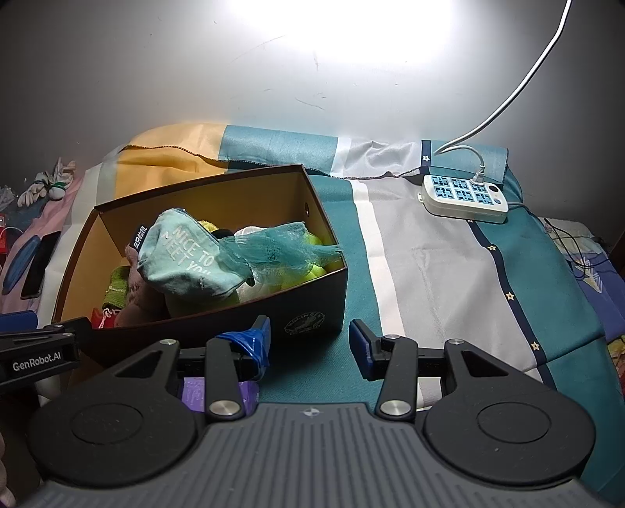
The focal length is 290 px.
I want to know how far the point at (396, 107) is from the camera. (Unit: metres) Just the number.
0.545
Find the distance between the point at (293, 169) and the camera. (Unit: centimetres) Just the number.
40.1
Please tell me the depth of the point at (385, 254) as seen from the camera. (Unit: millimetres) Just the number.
421
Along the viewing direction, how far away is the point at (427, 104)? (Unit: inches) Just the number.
21.0
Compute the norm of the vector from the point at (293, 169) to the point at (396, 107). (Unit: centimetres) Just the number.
31.3
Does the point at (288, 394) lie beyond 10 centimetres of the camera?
yep
